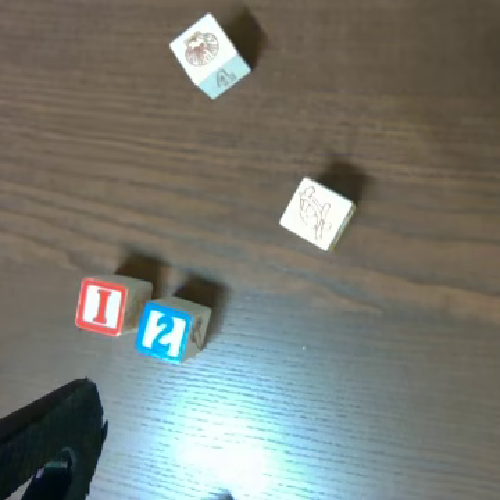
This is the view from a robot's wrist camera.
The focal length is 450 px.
The side of the image the blue-lettered block at (174,321) must move toward to reach the white block at (320,210) is the right.
For the white block at (320,210) versus the blue-lettered block at (174,321) in the camera frame, the vertical direction is up.
